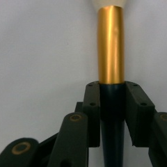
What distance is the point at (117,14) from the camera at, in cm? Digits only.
8.3
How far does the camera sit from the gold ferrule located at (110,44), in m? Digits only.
0.083
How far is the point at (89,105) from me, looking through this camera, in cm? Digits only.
7.1
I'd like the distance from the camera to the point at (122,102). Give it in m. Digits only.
0.091
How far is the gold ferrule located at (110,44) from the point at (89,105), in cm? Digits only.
3.6
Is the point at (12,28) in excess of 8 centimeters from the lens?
Yes.
